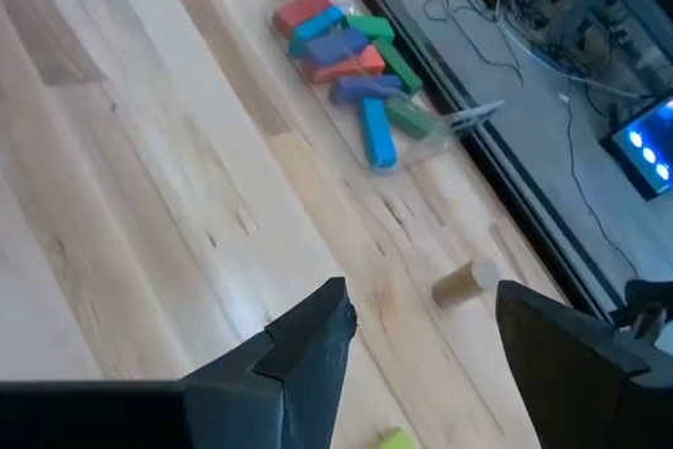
To set a sponge in the opposite half of the image from the tan cylinder at (474, 280), should the robot put it in the right or left half? left
If the tan cylinder at (474, 280) and the small red-orange block at (365, 64) were swept rightward together in the camera's view, which of the small red-orange block at (365, 64) or the tan cylinder at (474, 280) would be at the back, liable to be bumped from behind? the small red-orange block
If a horizontal line swept up the image from its bottom edge, which would it touch first, the tan cylinder at (474, 280) or the small red-orange block at (365, 64)? the tan cylinder
